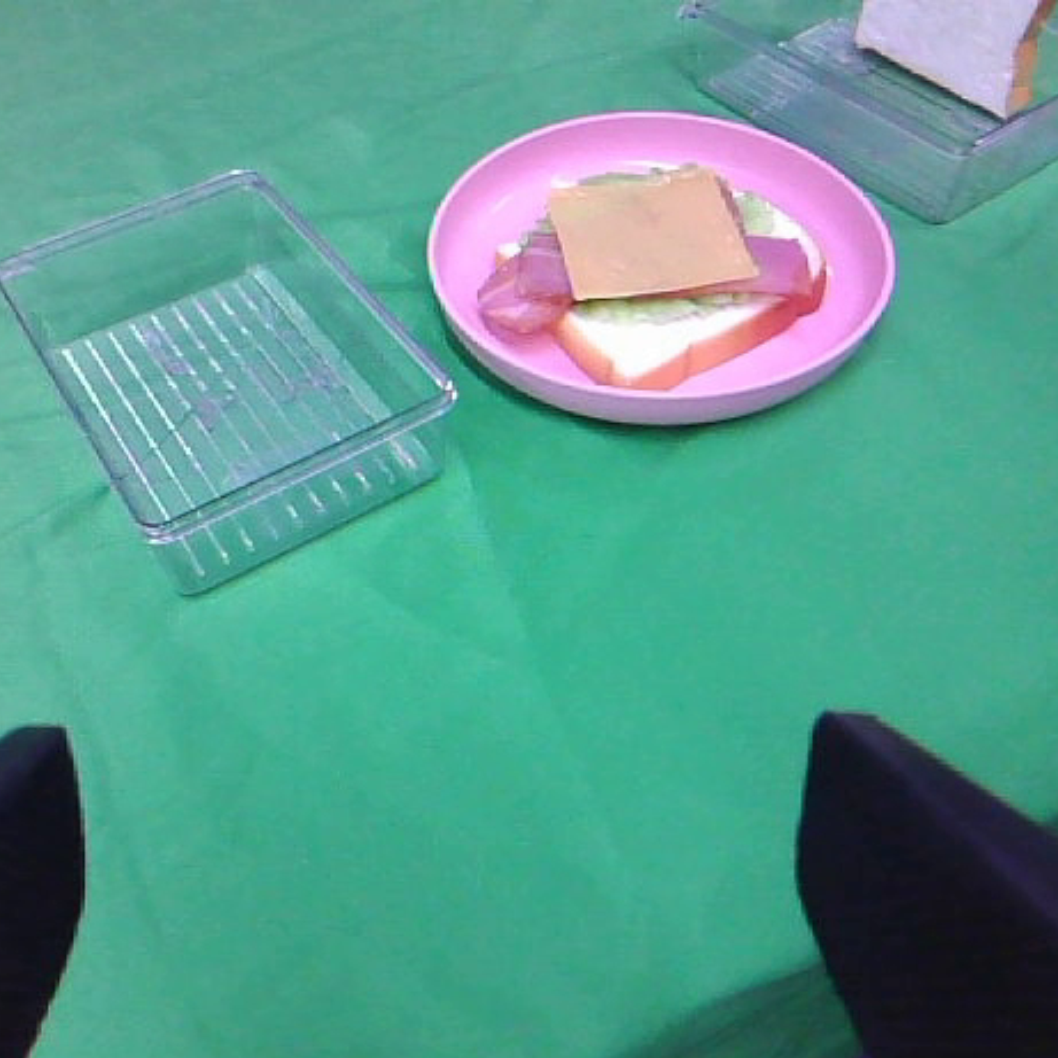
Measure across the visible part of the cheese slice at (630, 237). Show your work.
Physical span ≈ 8.0 cm
Edge pixels: (564, 249), (736, 219)
Span in pixels = √((736 − 564)² + (249 − 219)²) = 175 px
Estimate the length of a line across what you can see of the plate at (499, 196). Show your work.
Physical span ≈ 20.7 cm
Edge pixels: (430, 268), (893, 268)
Span in pixels = 893 − 430 = 463 px
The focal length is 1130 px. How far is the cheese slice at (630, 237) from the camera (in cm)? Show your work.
Depth = focal length × physical span ÷ span in pixels = 1130 × 8.0 ÷ 175 = 51.7 cm
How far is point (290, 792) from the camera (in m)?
0.387
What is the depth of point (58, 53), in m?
0.729
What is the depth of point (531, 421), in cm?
49.6
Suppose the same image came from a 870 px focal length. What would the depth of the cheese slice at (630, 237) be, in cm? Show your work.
Depth = focal length × physical span ÷ span in pixels = 870 × 8.0 ÷ 175 = 39.8 cm
